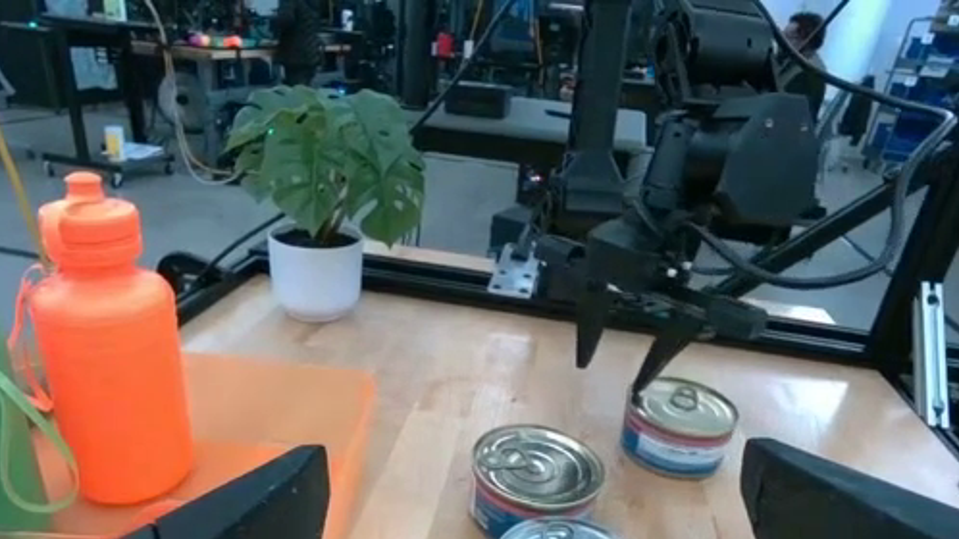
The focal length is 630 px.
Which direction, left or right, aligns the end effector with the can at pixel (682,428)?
right

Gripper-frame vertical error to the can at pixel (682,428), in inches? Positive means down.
6.0

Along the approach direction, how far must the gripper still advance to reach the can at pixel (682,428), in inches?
12.4

